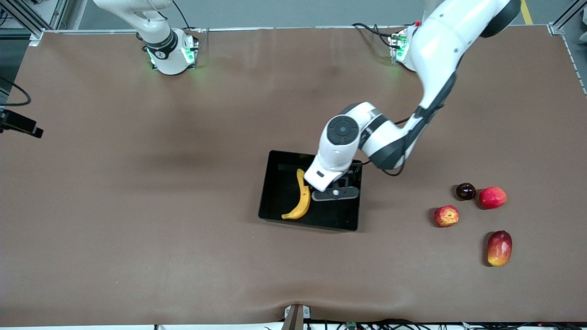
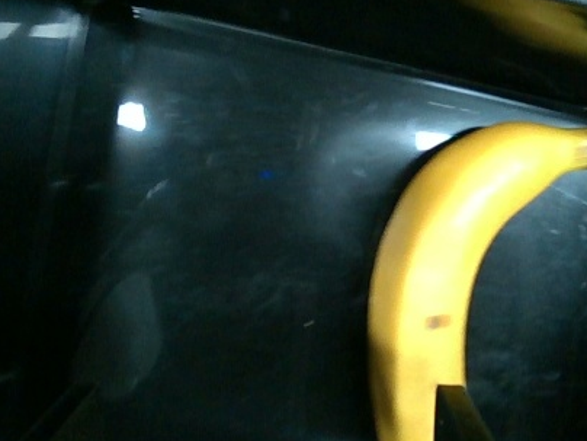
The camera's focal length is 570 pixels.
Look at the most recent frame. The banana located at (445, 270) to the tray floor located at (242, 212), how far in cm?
9.2
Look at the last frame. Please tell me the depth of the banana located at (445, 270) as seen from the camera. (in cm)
21.6
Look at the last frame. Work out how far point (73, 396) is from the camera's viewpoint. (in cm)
14.3
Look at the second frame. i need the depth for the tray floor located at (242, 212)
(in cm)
25.3
